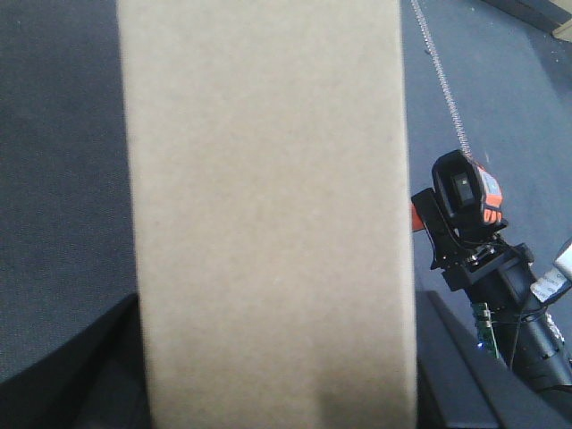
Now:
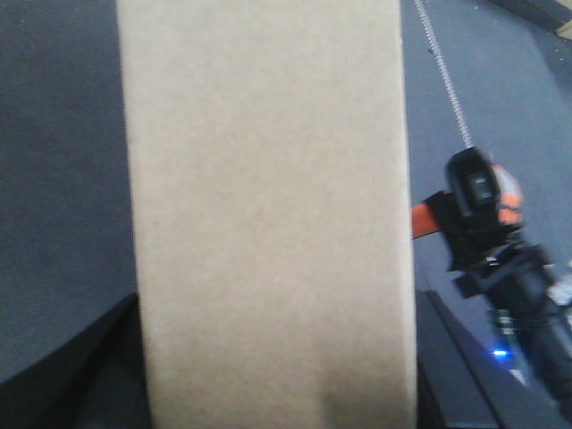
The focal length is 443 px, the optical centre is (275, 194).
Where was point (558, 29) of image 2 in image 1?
[554, 31]
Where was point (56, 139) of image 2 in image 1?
[52, 140]
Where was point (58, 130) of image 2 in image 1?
[54, 130]
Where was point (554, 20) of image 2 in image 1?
[549, 21]
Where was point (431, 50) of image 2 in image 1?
[427, 51]
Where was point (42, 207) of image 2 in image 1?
[37, 209]
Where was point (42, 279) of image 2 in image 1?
[37, 281]
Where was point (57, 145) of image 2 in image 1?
[53, 146]
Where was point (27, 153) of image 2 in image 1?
[22, 154]
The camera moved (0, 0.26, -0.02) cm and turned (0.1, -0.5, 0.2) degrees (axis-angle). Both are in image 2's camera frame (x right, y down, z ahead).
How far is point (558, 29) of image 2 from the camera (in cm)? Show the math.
Same point in image 1: (554, 31)
Lens distortion: small
Without the rotation = (554, 31) rotated by (-0.1, 0.5, -0.2) degrees = (559, 30)
Shift in x = 559 - 558 = 1 px, too small to triangulate
Estimated depth ≈ 119.8 cm
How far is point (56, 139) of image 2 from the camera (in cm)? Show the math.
Same point in image 1: (52, 140)
Lens distortion: small
Without the rotation = (52, 140) rotated by (-0.1, 0.5, -0.2) degrees = (57, 142)
Shift in y = 142 - 139 = 3 px, too small to triangulate
Estimated depth ≈ 36.0 cm
